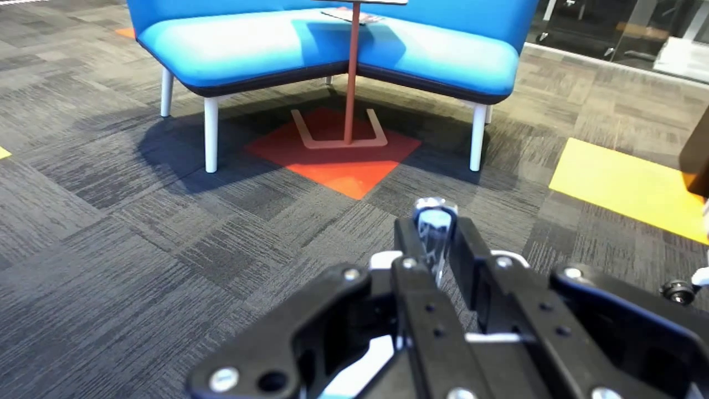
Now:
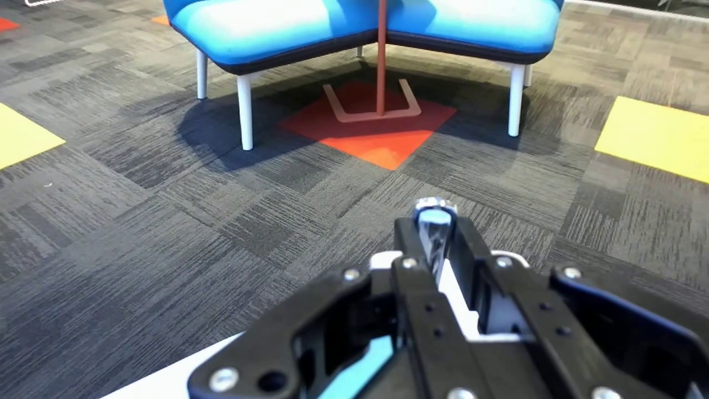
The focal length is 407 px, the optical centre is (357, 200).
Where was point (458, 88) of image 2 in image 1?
[423, 121]
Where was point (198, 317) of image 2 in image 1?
[150, 351]
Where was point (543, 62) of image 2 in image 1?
[503, 102]
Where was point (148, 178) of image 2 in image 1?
[101, 197]
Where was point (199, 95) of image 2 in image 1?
[162, 113]
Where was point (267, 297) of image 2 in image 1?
[226, 329]
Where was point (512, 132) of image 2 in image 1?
[473, 167]
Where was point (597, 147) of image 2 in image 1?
[551, 185]
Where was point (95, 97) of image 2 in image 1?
[48, 108]
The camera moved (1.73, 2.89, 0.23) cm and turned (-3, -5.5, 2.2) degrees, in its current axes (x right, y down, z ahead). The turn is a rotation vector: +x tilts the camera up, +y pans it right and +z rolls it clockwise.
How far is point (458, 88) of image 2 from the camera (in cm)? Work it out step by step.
Match in image 1: (423, 121)
Lens distortion: small
Corrected for the turn = (423, 121) rotated by (3, 5.5, -2.2) degrees = (461, 93)
Shift in y = 93 - 88 = 5 px, too small to triangulate
Estimated depth ≈ 225.1 cm
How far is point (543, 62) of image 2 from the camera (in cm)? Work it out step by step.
Match in image 1: (503, 102)
Lens distortion: small
Corrected for the turn = (503, 102) rotated by (3, 5.5, -2.2) degrees = (547, 68)
Shift in y = 68 - 62 = 6 px, too small to triangulate
Estimated depth ≈ 253.5 cm
